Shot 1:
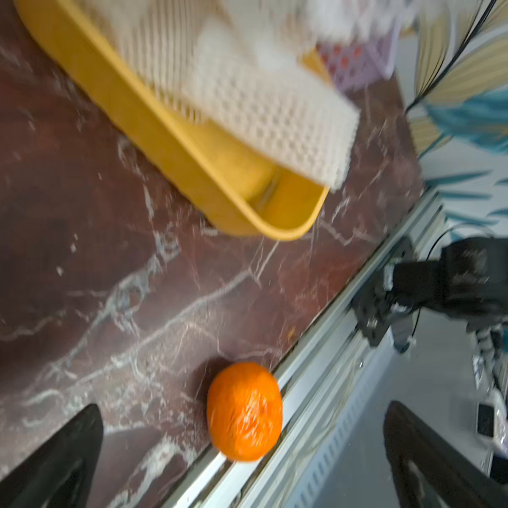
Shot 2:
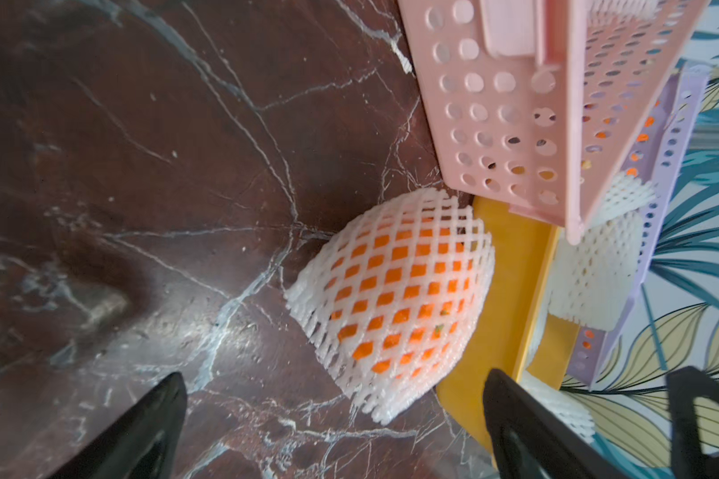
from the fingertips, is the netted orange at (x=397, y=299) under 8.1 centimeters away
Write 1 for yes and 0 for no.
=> 1
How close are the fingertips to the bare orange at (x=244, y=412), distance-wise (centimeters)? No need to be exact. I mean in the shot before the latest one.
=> 11 centimeters
